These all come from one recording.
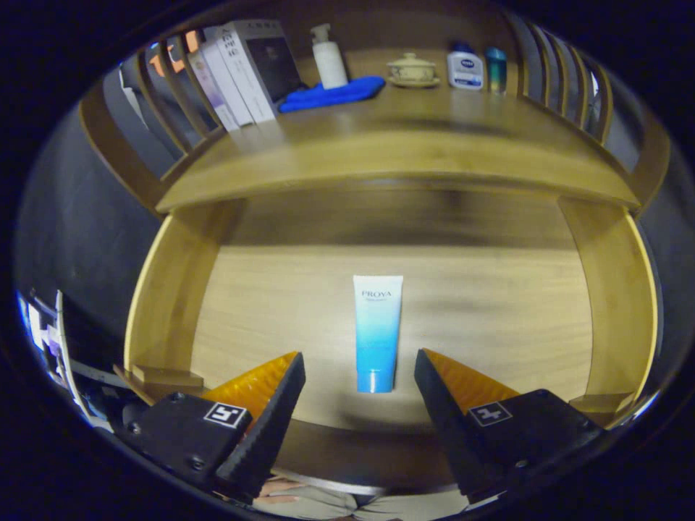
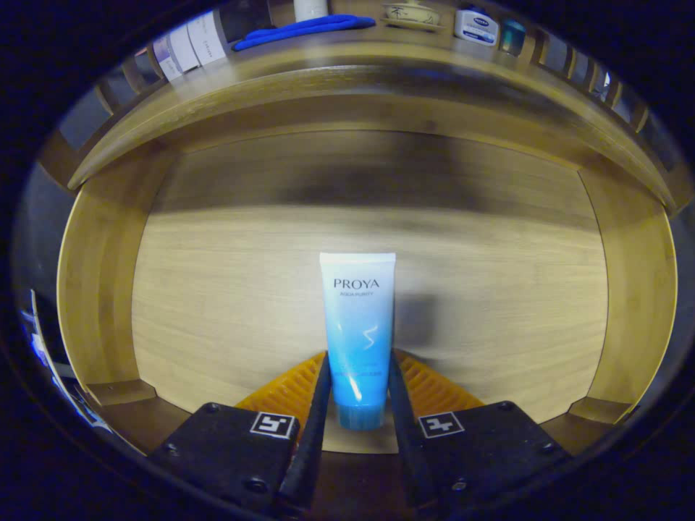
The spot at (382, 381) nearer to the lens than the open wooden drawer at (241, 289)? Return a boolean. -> true
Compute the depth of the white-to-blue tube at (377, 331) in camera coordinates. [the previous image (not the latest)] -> 19.0 centimeters
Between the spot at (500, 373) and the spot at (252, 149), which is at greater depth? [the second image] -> the spot at (252, 149)
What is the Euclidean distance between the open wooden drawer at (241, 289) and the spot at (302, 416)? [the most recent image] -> 10.6 centimeters
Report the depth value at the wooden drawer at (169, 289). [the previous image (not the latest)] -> 20.8 centimeters
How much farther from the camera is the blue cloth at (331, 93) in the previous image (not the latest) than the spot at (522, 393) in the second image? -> 13.5 centimeters
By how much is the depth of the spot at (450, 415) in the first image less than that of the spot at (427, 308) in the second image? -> 6.7 centimeters
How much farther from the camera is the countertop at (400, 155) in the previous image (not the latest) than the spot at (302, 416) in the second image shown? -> 7.4 centimeters
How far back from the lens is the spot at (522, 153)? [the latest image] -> 15.4 centimeters
